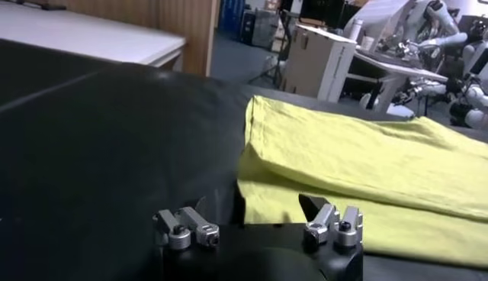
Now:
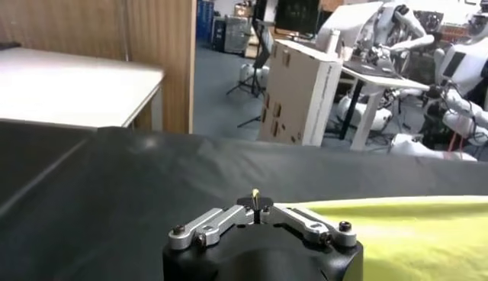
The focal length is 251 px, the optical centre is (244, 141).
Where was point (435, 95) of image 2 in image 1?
[456, 89]
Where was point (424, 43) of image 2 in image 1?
[456, 40]
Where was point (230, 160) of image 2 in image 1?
[228, 94]
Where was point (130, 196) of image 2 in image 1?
[140, 100]
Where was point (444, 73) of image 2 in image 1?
[470, 70]
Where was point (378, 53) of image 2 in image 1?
[405, 50]
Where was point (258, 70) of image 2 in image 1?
[281, 62]
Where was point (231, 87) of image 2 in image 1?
[254, 76]
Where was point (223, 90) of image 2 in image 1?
[246, 79]
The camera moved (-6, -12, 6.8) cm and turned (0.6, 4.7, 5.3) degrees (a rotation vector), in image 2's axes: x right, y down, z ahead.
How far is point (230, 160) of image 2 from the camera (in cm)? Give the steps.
Same point in image 1: (228, 94)
Lens distortion: small
With the camera's turn undone = (228, 94) rotated by (-0.6, -4.7, -5.3) degrees = (203, 99)
Shift in y = 99 - 160 = -61 px
Pixels from centre = 99 - 141 = -42 px
Depth = (focal length * move down - pixels from centre * move ahead) / shift = (251 * (-12) - (-42) * 6.8) / (-61) = (-3012 - (-285.6)) / (-61) = -2726.4 / (-61) = 44.7 cm
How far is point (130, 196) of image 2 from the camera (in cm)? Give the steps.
Same point in image 1: (140, 100)
Lens distortion: small
With the camera's turn undone = (140, 100) rotated by (-0.6, -4.7, -5.3) degrees = (112, 112)
Shift in y = 112 - 196 = -84 px
Pixels from centre = 112 - 141 = -29 px
Depth = (focal length * move down - pixels from centre * move ahead) / shift = (251 * (-12) - (-29) * 6.8) / (-84) = (-3012 - (-197.2)) / (-84) = -2814.8 / (-84) = 33.5 cm
